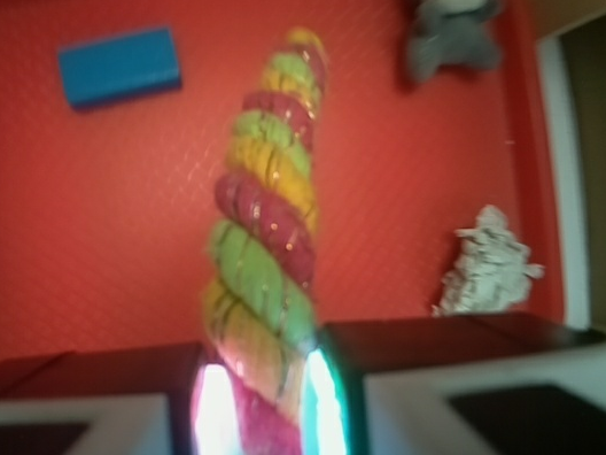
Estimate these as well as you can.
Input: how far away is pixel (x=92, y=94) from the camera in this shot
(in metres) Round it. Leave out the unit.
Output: 0.17
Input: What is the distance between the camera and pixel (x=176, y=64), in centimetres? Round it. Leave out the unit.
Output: 18
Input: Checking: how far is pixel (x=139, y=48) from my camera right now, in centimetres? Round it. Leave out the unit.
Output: 18
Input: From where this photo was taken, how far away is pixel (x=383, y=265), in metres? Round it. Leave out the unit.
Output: 0.23
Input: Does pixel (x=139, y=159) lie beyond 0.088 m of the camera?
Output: yep
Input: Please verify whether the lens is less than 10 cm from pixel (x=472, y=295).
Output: nope
